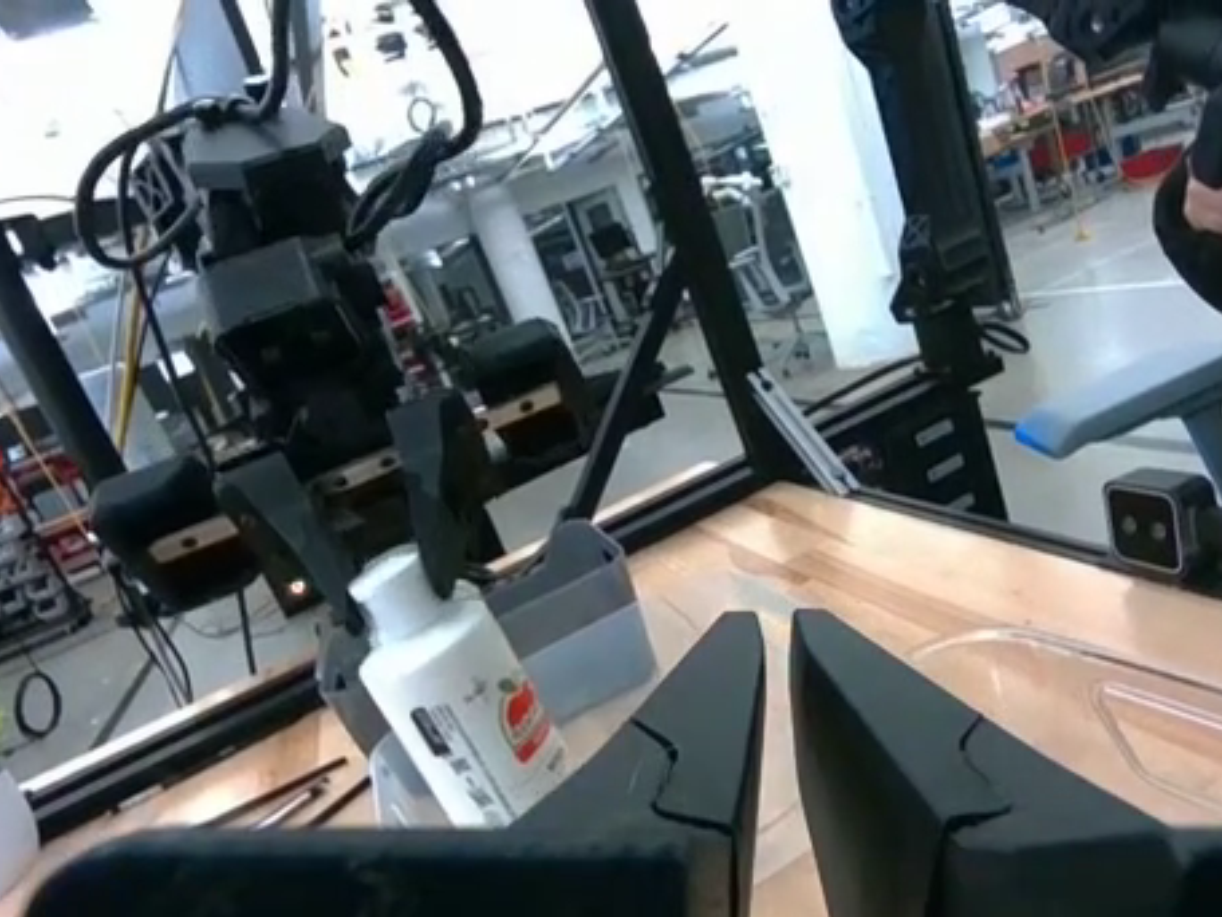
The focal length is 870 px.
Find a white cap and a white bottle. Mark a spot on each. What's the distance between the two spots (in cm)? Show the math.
White cap: at (400, 601), depth ≈ 30.4 cm
White bottle: at (440, 668), depth ≈ 30.8 cm
Difference across the image ≈ 2.8 cm
Depth difference = 30.8 - 30.4 = 0.4 cm
Straight-line distance = sqrt(difference across the image^2 + depth difference^2) = sqrt(2.8^2 + 0.4^2) = 2.8 cm
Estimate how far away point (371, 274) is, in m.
0.342
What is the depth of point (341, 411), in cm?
33.8
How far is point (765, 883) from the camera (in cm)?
34.8
